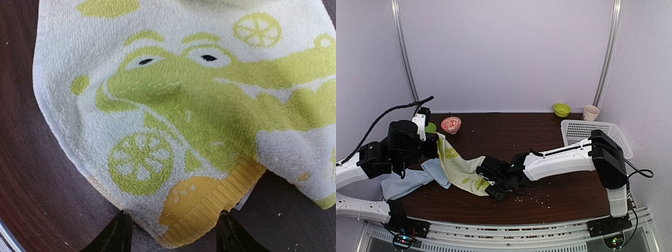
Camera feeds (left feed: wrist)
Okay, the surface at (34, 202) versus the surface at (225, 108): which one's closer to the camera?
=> surface at (225, 108)
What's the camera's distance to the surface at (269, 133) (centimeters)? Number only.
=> 6.8
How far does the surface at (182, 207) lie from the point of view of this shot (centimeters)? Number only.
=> 9.4
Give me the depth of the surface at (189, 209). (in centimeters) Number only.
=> 9.4
